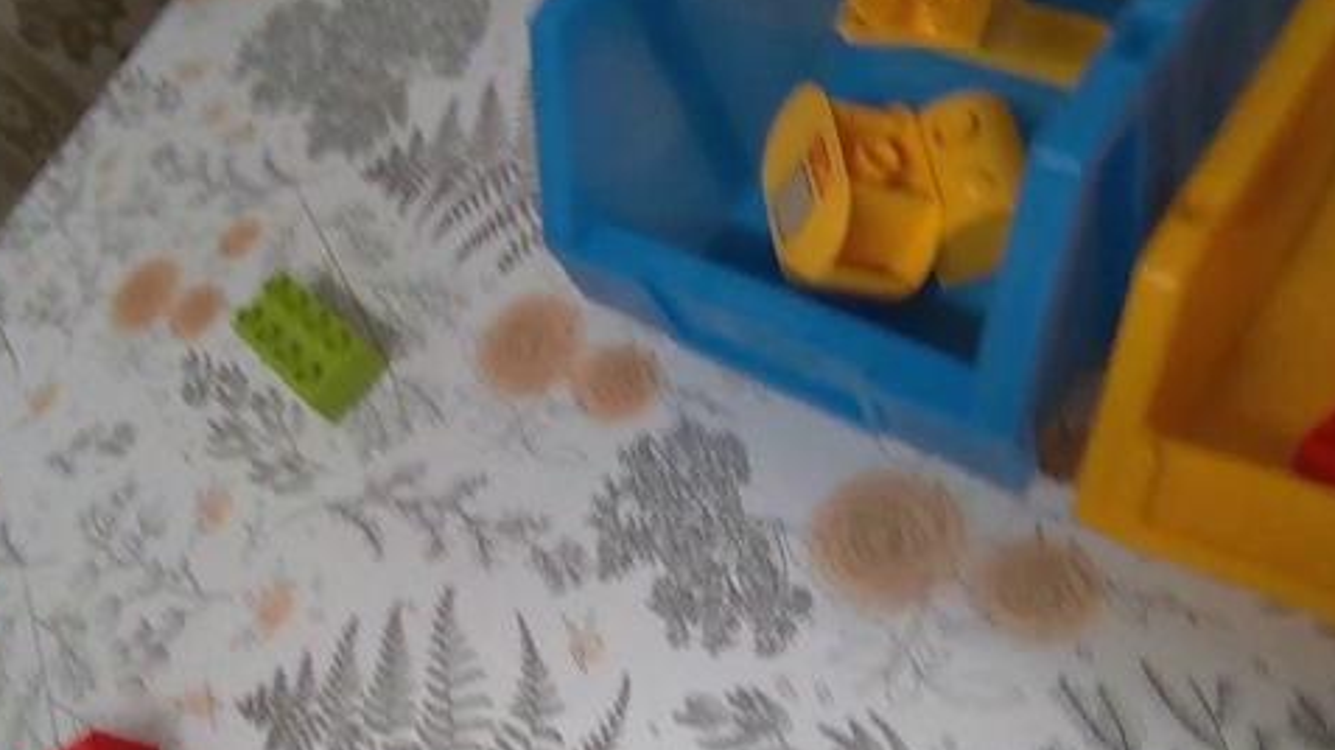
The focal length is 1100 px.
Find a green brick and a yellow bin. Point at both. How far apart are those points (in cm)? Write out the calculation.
Green brick: at (323, 359), depth ≈ 40.6 cm
Yellow bin: at (1274, 303), depth ≈ 28.4 cm
Offset in the image plane ≈ 27.4 cm
Depth offset = 40.6 - 28.4 = 12.2 cm
Distance = sqrt(offset in the image plane^2 + depth offset^2) = sqrt(27.4^2 + 12.2^2) = 30.0 cm
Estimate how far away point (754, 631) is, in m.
0.31
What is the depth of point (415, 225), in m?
0.45
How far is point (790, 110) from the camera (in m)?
0.33
